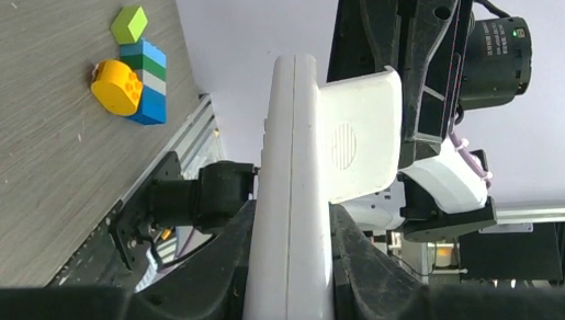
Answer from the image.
nearer the camera? the remote located at column 295, row 209 or the spot at column 116, row 173
Reply in plain English.
=> The nearer one is the remote located at column 295, row 209.
Determine the additional camera distance of the spot at column 535, row 252 over the spot at column 439, row 174. Report lengths in metres. No need to be exact. Reply in plain English.
=> By about 0.55m.
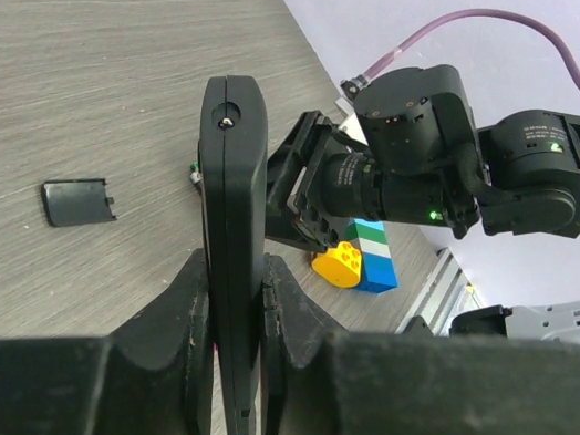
nearer the camera? the spot at column 17, row 157 or the spot at column 288, row 314
Reply in plain English.
=> The nearer one is the spot at column 288, row 314.
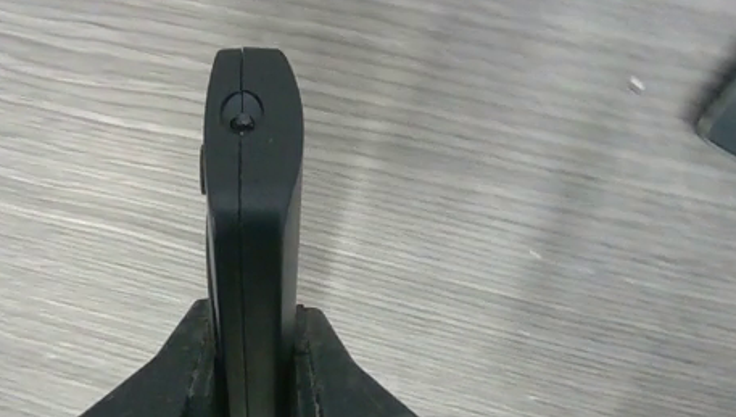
nearer the camera? the black remote located at column 252, row 253 or the spot at column 181, row 263
Reply in plain English.
=> The nearer one is the black remote located at column 252, row 253.
